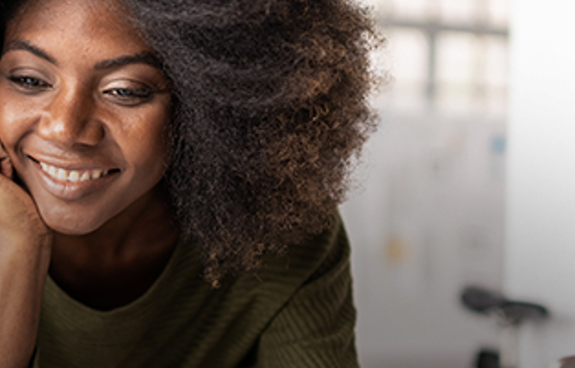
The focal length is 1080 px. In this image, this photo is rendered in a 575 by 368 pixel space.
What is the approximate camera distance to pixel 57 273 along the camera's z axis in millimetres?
1242

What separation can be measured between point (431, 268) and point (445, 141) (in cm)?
58

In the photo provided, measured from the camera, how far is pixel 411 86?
6284mm

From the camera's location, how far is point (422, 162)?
192 inches

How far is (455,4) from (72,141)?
5.96 meters

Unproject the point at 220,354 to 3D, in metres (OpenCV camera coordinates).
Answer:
(-0.08, 0.20, 1.26)

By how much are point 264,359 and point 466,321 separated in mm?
3791

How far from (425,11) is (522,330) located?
3.41 metres

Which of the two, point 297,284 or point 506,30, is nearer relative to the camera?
point 297,284

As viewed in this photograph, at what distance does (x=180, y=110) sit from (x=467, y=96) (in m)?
5.49

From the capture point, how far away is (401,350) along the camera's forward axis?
4.71 meters

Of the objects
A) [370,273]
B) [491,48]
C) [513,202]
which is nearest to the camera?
[513,202]

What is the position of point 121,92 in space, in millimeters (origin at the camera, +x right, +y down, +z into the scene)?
(-165, -91, 1068)

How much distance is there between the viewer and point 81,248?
125cm

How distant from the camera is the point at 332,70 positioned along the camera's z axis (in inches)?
44.2

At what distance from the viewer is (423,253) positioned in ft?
15.9

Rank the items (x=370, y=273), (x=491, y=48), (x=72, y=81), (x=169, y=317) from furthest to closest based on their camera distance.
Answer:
(x=491, y=48), (x=370, y=273), (x=169, y=317), (x=72, y=81)

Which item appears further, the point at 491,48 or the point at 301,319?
the point at 491,48

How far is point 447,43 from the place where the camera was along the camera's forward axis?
6.55 metres

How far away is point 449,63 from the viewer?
649 cm

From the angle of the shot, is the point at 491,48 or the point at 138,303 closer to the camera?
the point at 138,303

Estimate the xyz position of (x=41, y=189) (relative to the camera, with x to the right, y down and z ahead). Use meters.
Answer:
(-0.25, 0.00, 1.07)

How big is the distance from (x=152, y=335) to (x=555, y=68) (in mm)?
2508
